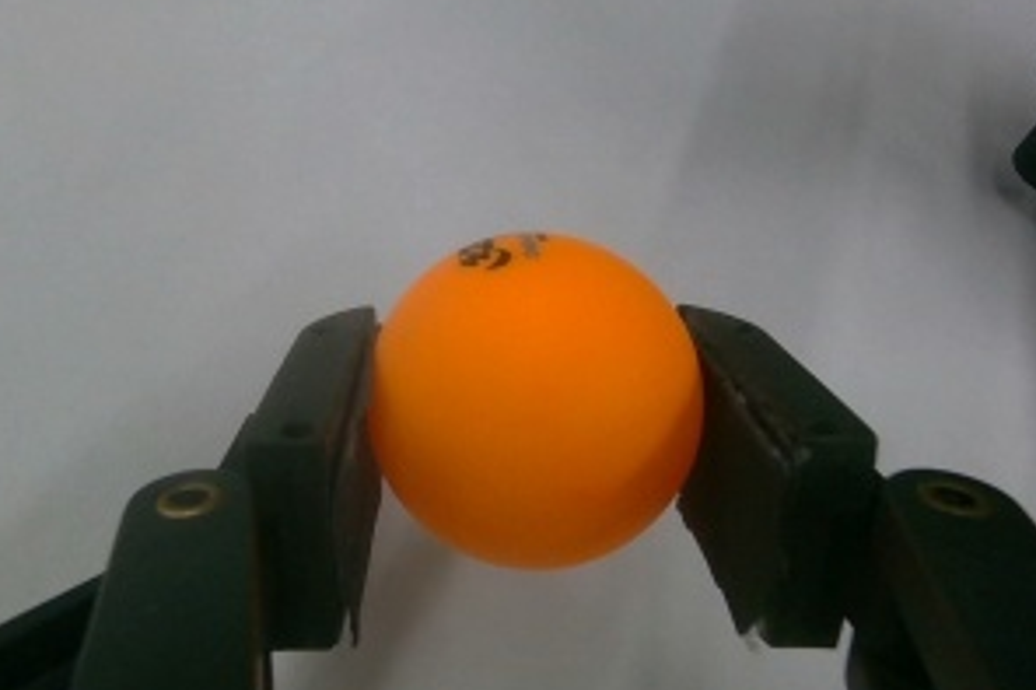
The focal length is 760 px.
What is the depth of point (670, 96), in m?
0.217
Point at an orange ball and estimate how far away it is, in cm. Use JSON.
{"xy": [537, 404], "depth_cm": 6.7}
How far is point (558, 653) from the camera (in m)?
0.129
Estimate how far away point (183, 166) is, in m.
0.169
